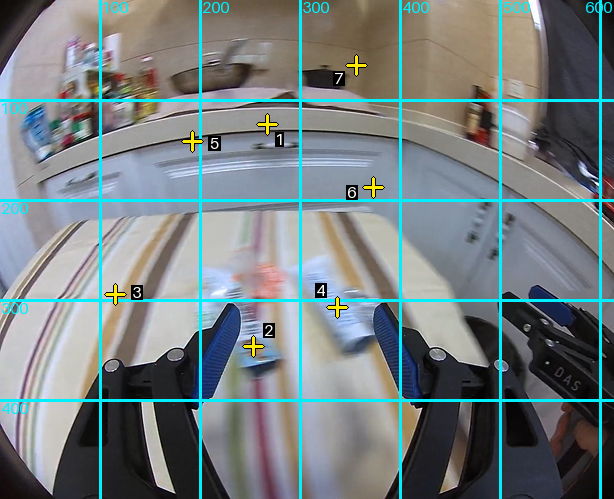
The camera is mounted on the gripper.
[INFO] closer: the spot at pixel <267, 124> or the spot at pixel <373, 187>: spot at pixel <267, 124>
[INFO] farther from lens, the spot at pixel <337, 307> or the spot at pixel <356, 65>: spot at pixel <356, 65>
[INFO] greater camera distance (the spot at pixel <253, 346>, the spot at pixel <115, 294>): spot at pixel <115, 294>
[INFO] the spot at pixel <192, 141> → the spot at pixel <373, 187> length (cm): 57.3
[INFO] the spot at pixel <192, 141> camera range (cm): 50.9
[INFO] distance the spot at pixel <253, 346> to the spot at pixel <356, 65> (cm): 133.1
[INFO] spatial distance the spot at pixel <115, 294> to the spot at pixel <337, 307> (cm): 27.2
